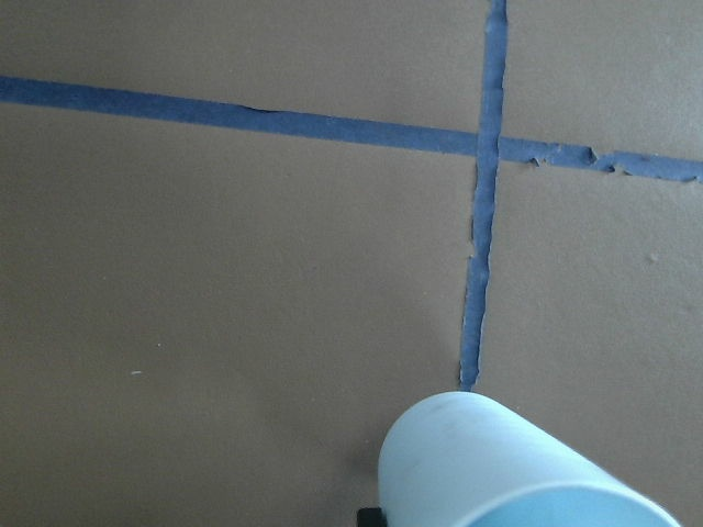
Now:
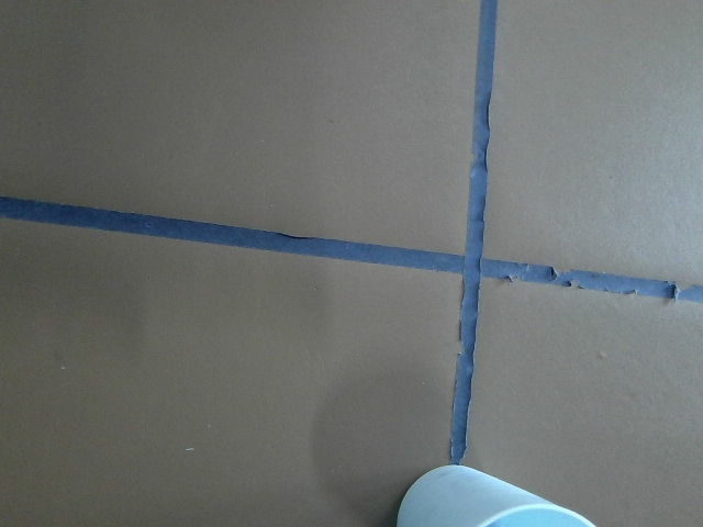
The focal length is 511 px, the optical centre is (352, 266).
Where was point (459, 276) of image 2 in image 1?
[471, 159]
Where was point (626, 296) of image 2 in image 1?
[685, 185]
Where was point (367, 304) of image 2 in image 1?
[353, 195]
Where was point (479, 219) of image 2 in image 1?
[497, 86]
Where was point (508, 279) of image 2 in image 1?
[533, 163]
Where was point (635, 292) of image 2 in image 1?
[696, 179]
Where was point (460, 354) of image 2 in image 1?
[472, 257]
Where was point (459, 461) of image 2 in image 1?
[470, 387]
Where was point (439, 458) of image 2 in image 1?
[446, 383]
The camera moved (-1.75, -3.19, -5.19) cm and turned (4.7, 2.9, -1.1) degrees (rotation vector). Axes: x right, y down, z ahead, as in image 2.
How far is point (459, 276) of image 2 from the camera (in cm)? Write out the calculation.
Same point in image 1: (471, 159)
Lens distortion: small
With the camera's turn undone = (471, 159) rotated by (-4.7, -2.9, 1.1) degrees = (444, 205)
Shift in y = 205 − 276 = -71 px
Pixels from centre = 205 − 266 = -61 px
Depth = (focal length × move down − pixels from centre × move ahead) ÷ shift = (511 × (-3.19) − (-61) × (-5.19)) ÷ (-71) = (-1630.09 − 316.59) ÷ (-71) = -1946.68 ÷ (-71) = 27.4 cm
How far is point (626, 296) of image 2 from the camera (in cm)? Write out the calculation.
Same point in image 1: (685, 185)
Lens distortion: small
With the camera's turn undone = (685, 185) rotated by (-4.7, -2.9, 1.1) degrees = (648, 235)
Shift in y = 235 − 296 = -61 px
Pixels from centre = 235 − 266 = -31 px
Depth = (focal length × move down − pixels from centre × move ahead) ÷ shift = (511 × (-3.19) − (-31) × (-5.19)) ÷ (-61) = (-1630.09 − 160.89) ÷ (-61) = -1790.98 ÷ (-61) = 29.4 cm
